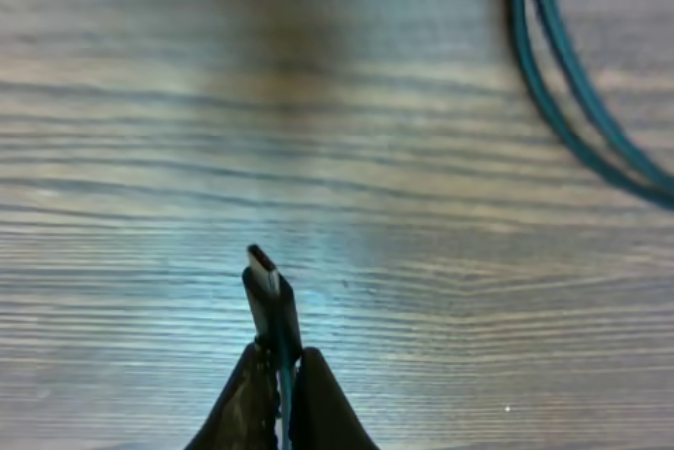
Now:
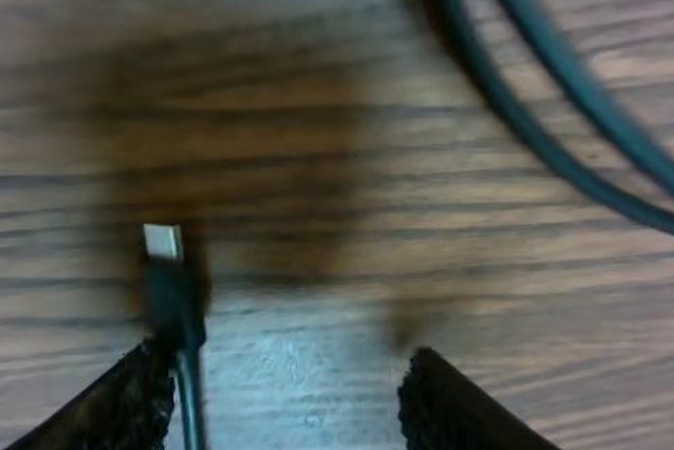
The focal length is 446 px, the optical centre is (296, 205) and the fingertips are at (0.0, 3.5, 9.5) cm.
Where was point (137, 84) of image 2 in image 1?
[308, 45]
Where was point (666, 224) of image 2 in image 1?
[630, 188]
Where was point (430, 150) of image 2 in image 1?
[486, 118]
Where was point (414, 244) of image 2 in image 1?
[464, 179]
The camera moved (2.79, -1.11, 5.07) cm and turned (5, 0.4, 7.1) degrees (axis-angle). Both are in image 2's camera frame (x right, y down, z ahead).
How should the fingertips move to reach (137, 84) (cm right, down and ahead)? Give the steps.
In image 1: (308, 45)
Lens distortion: small
Corrected for the turn = (308, 45) rotated by (-5, -0.4, -7.1) degrees = (288, 88)
Disparity in x = 288 - 137 = 151 px
Pixels from centre = 288 - 296 = -8 px
Depth = (focal length * move right - pixels from centre * move ahead) / disparity = (446 * 2.79 - (-8) * 5.07) / 151 = (1244.34 - (-40.56)) / 151 = 1284.9 / 151 = 8.5 cm
Right of the camera = (x - centre x) * depth / focal length = (137 - 296) * 8.5 / 446 = -3.0 cm
Down from the camera = (y - centre y) * depth / focal length = (84 - 205) * 8.5 / 446 = -2.3 cm
Offset = (right, down, depth) - fingertips = (-3.0, -2.3, 8.5) - (0.0, 3.5, 9.5) = (-3.0, -5.8, -1.0) cm
Between the fingers? no
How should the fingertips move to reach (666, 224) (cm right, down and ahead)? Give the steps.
In image 1: (630, 188)
Lens distortion: small
Corrected for the turn = (630, 188) rotated by (-5, -0.4, -7.1) degrees = (622, 186)
Disparity in x = 622 - 666 = -44 px
Pixels from centre = 622 - 296 = 326 px
Depth = (focal length * move right - pixels from centre * move ahead) / disparity = (446 * 2.79 - 326 * 5.07) / (-44) = (1244.34 - 1652.82) / (-44) = -408.48 / (-44) = 9.3 cm
Right of the camera ~ 7.9 cm
Down from the camera ~ 0.4 cm
Offset = (right, down, depth) - fingertips = (7.9, 0.4, 9.3) - (0.0, 3.5, 9.5) = (7.9, -3.1, -0.2) cm
Between the fingers? no
